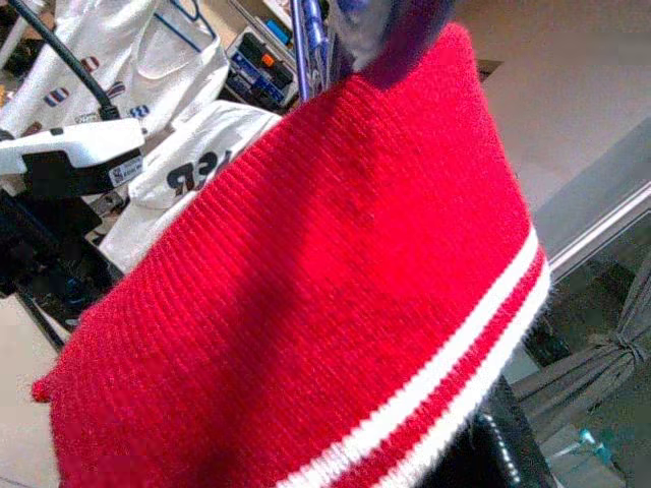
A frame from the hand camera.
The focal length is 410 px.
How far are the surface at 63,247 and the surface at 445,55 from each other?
0.222 meters

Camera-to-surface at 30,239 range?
0.206 meters

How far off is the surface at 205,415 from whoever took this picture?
0.056 meters

